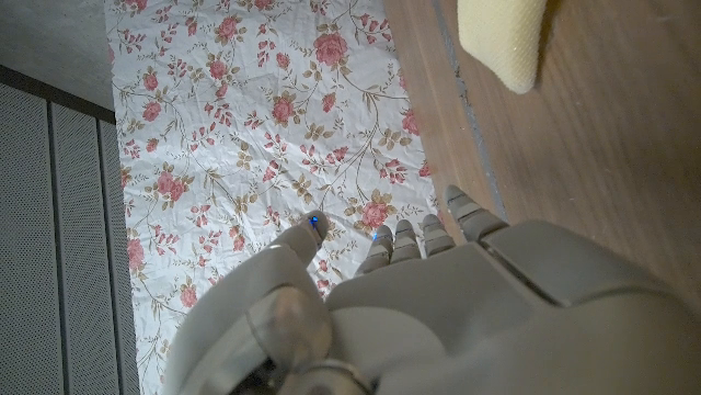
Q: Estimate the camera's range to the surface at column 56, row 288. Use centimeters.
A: 102.0 cm
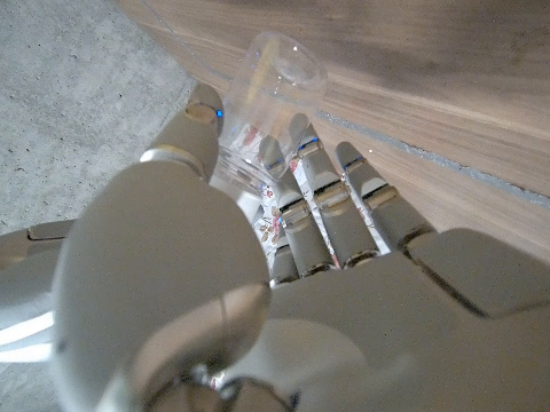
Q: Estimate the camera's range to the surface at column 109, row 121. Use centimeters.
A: 62.7 cm
